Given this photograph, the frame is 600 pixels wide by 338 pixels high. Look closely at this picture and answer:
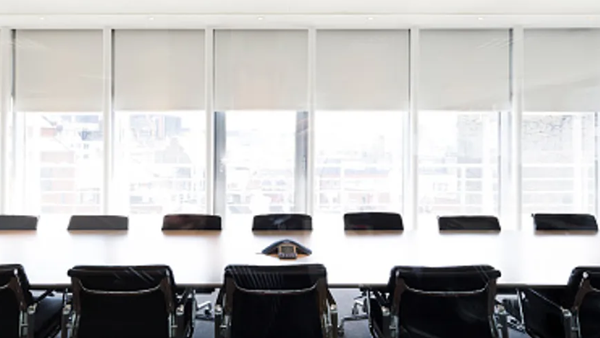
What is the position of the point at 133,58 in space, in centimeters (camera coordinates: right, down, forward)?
(-214, -141, 514)

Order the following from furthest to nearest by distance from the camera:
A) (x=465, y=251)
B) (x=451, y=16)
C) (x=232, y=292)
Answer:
1. (x=451, y=16)
2. (x=465, y=251)
3. (x=232, y=292)

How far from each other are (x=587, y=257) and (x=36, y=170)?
5909mm

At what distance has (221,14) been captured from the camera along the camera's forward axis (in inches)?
180

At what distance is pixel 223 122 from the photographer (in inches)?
204

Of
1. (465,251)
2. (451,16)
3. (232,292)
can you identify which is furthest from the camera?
(451,16)

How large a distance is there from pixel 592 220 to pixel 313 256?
9.09ft

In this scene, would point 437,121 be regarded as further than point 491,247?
Yes

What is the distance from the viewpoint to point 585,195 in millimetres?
5353

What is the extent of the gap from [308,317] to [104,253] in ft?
5.01

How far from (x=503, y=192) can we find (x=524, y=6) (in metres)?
2.27

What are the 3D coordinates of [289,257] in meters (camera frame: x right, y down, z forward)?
(-0.07, 0.57, 2.59)

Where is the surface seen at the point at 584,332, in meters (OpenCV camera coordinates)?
(1.47, 0.85, 2.11)

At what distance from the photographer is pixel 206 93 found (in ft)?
16.7

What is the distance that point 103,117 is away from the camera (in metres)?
5.08

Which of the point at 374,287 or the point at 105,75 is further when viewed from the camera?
the point at 105,75

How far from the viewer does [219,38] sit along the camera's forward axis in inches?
203

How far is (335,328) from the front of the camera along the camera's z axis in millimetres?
2076

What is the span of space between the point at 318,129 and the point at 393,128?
98 centimetres

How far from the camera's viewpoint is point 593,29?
5.26m

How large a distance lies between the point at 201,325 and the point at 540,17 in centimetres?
492

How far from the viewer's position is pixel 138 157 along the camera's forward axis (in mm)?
5186

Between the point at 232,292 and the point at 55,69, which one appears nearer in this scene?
the point at 232,292
